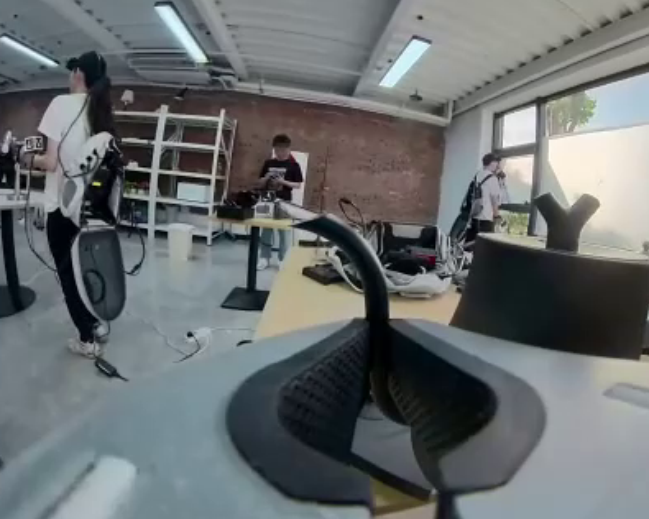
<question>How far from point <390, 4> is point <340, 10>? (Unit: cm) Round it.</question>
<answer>roughly 53 centimeters</answer>
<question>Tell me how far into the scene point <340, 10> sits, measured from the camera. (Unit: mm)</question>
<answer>roughly 1704 millimeters</answer>
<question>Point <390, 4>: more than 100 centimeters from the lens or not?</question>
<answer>yes</answer>
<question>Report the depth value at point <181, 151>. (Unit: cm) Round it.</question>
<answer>roughly 367 centimeters</answer>
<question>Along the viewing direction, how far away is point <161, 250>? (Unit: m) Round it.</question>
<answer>roughly 3.05 meters</answer>
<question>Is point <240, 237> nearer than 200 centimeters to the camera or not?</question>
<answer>no</answer>
